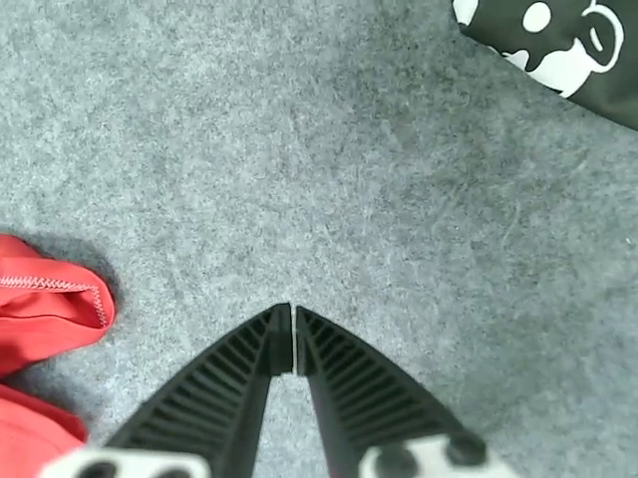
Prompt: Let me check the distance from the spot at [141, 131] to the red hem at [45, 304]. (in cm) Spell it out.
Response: ten centimetres

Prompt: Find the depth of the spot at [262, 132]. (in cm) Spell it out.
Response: twenty-three centimetres

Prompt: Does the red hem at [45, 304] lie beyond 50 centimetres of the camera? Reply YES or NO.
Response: NO

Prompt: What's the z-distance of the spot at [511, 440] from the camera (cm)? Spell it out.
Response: twenty-four centimetres

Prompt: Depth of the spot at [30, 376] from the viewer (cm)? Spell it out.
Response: twenty-six centimetres

